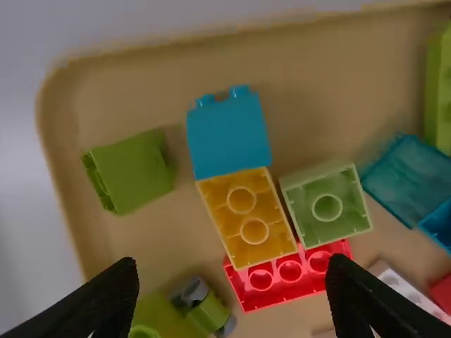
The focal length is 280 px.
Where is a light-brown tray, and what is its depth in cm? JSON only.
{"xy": [141, 63], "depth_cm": 14.1}
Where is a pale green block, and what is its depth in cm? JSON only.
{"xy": [308, 195], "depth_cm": 12.9}
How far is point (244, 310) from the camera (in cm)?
15.5
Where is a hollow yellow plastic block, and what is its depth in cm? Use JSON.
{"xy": [239, 199], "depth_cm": 13.1}
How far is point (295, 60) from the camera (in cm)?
13.4
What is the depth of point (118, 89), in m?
0.14
